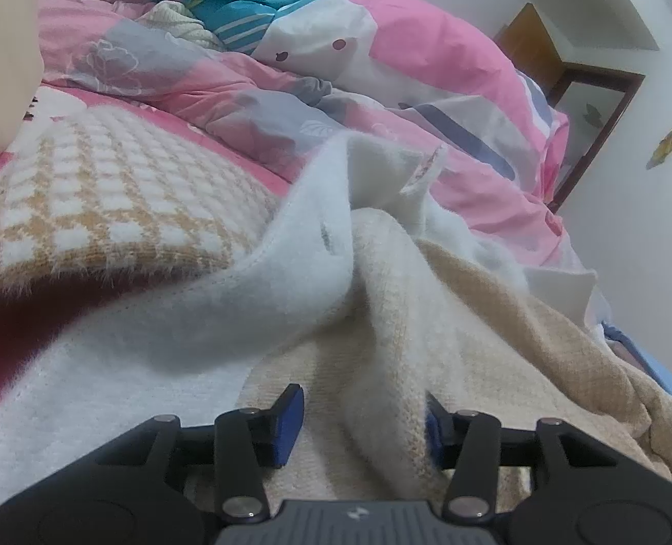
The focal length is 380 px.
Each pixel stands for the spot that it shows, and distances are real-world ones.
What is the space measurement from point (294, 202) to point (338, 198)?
0.05m

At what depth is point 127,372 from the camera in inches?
4.09

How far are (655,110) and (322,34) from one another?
2156 mm

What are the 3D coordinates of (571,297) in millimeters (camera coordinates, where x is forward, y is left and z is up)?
(477, -337, -30)

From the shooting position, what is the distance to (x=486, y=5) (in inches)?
81.44

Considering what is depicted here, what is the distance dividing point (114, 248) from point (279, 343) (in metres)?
0.10

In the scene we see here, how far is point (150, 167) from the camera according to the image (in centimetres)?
11.7

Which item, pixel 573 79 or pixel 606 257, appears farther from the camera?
pixel 573 79

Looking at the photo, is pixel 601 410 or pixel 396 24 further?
pixel 396 24

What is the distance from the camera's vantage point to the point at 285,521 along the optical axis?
54 millimetres

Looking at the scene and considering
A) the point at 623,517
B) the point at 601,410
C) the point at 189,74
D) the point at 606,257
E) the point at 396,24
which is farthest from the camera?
the point at 606,257

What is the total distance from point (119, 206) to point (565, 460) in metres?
0.13

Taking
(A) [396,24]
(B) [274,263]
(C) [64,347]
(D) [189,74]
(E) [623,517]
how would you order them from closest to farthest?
1. (E) [623,517]
2. (C) [64,347]
3. (B) [274,263]
4. (D) [189,74]
5. (A) [396,24]

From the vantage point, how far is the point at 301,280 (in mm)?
159

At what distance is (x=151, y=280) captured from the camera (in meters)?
0.10

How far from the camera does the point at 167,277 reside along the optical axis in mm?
105

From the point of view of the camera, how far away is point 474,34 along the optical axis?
0.63m

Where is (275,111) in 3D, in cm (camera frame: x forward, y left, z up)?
(49.8, 8.5, 22.6)

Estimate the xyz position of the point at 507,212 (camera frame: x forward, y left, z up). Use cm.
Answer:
(59.2, -28.4, 10.6)

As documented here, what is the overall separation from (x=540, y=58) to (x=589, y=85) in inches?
17.03

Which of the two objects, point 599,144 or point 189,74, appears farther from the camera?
point 599,144

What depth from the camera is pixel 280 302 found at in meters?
0.15

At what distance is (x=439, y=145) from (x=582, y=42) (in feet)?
9.53
